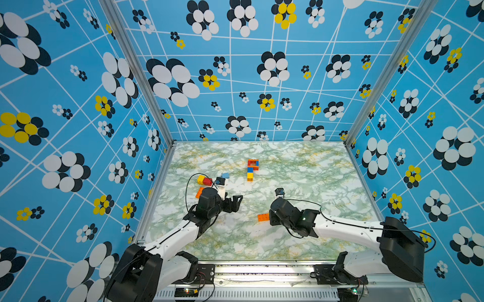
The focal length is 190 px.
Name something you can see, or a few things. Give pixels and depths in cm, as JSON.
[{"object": "orange lego plate", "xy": [253, 163], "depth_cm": 110.4}]
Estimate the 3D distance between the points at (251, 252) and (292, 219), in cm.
29.9
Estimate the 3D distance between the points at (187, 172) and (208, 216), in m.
0.48
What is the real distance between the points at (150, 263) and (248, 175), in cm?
66.3
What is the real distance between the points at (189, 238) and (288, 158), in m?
0.74
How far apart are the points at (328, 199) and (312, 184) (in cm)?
10.9
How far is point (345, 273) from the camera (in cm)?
64.4
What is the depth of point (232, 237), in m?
0.85
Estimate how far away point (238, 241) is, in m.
0.84
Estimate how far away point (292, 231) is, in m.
0.86
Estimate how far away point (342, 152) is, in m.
1.16
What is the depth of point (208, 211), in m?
0.66
